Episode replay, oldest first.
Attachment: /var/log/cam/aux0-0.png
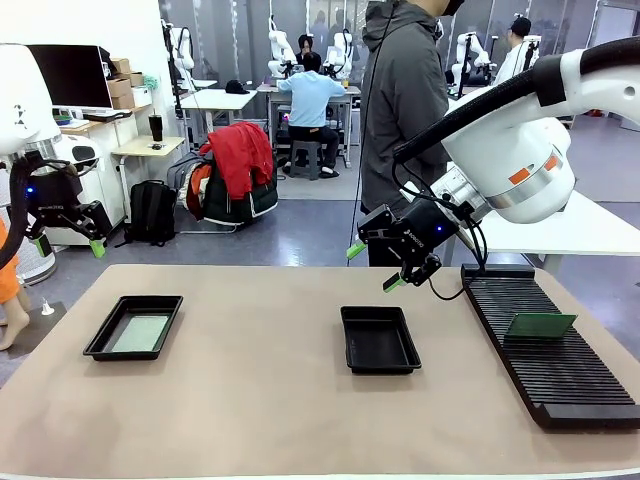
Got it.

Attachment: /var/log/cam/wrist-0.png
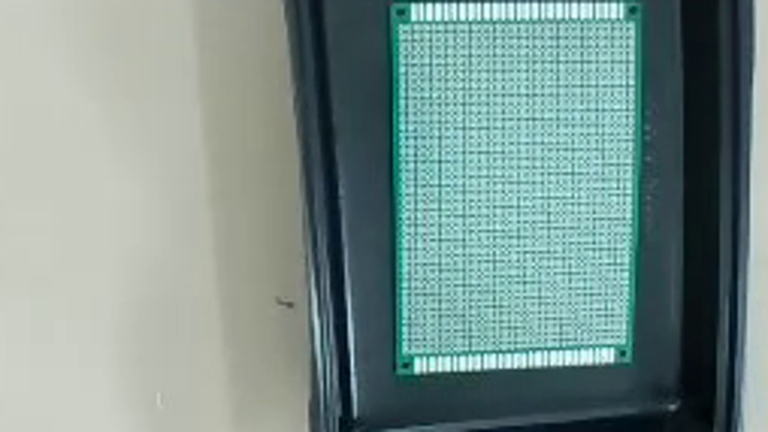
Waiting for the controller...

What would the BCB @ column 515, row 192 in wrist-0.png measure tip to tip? Approximately 11.8 centimetres.
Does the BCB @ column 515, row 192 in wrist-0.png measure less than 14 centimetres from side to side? Yes.
